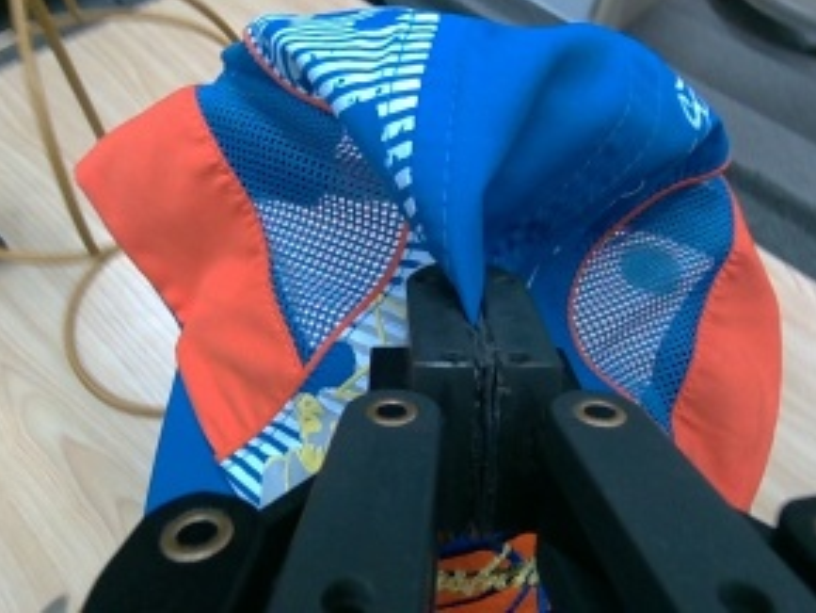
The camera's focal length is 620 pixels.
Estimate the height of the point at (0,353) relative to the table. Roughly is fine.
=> Its height is 0cm.
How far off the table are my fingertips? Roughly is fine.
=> I'd estimate 29cm.
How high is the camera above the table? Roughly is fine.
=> The camera is at 38cm.
